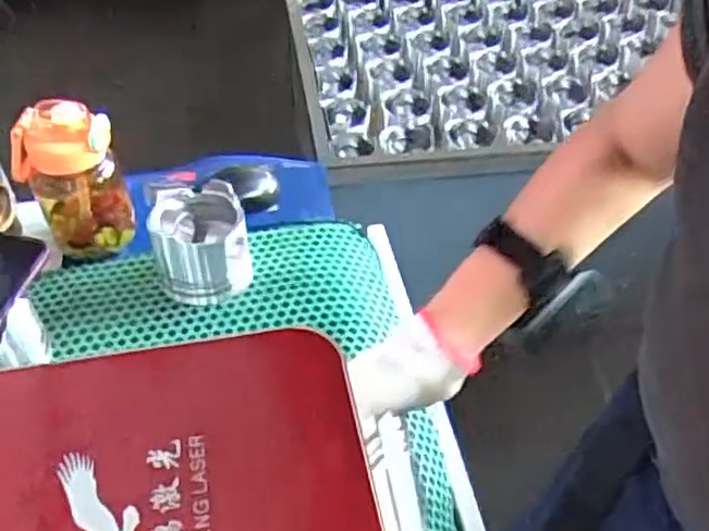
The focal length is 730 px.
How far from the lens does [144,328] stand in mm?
709

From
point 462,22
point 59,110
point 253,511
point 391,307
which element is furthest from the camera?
point 462,22

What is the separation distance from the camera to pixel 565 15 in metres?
1.62

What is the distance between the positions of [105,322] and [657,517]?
51.8 cm

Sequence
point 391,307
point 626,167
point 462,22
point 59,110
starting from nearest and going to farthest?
point 626,167 → point 59,110 → point 391,307 → point 462,22

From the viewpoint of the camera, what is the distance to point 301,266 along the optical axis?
0.77m

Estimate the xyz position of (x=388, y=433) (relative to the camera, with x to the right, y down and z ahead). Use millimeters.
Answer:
(23, 113, 490)

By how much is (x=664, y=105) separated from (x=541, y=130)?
2.917 feet

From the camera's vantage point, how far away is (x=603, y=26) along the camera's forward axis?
5.135ft

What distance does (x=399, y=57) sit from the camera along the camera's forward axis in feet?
4.77

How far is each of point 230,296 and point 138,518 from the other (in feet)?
1.85

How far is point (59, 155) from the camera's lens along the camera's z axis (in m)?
0.68

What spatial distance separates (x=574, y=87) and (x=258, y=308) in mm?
930

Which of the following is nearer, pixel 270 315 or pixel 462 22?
pixel 270 315

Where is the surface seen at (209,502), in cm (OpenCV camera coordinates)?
(-3.5, 5.8, 17.8)

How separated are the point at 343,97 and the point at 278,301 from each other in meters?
0.71

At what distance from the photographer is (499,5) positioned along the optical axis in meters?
1.63

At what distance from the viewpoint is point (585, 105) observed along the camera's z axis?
1350 mm

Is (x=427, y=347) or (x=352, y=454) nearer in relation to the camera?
(x=352, y=454)

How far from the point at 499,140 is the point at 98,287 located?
786 mm

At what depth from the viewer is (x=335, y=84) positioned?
138.3 centimetres

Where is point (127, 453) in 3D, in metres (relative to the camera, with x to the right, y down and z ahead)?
(-0.057, 0.048, 0.186)

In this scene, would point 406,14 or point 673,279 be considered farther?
point 406,14
